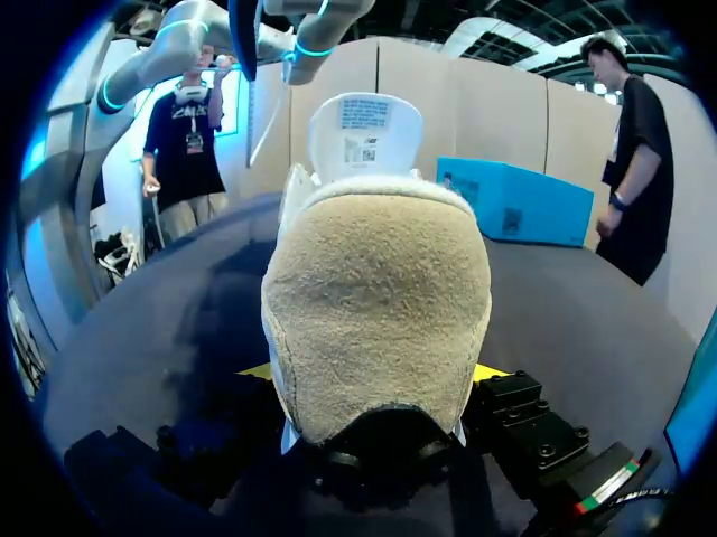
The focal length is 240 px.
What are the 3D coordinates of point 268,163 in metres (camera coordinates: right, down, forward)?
(-0.906, -0.951, 1.707)

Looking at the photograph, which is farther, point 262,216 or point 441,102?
point 441,102

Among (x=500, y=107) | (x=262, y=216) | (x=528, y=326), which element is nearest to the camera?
(x=528, y=326)

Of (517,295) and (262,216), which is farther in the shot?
(262,216)

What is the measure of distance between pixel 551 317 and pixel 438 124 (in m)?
1.77

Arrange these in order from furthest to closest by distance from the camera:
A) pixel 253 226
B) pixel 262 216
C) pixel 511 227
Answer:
pixel 262 216, pixel 253 226, pixel 511 227

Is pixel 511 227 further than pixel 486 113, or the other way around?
pixel 486 113

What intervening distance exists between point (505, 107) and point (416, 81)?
0.75m

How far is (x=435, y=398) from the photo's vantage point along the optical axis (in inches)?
2.39

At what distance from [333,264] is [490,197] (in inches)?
16.54

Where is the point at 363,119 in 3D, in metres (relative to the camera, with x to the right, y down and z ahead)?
(-0.007, -0.102, 0.130)

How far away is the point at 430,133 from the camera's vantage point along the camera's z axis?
1500 millimetres

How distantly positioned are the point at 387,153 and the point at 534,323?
199 millimetres

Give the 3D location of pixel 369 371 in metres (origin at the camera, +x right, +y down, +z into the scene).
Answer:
(-0.001, 0.025, 0.058)

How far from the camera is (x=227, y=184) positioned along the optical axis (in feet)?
5.56

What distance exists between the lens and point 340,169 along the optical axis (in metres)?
0.15

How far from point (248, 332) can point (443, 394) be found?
16.3 cm

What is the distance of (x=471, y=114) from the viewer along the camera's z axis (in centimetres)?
142.1

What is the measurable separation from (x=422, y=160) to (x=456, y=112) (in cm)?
52.1

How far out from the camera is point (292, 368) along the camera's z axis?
0.197 ft

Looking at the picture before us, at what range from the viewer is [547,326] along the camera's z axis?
180 millimetres

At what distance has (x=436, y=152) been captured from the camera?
62.29 inches

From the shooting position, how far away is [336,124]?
12.7cm
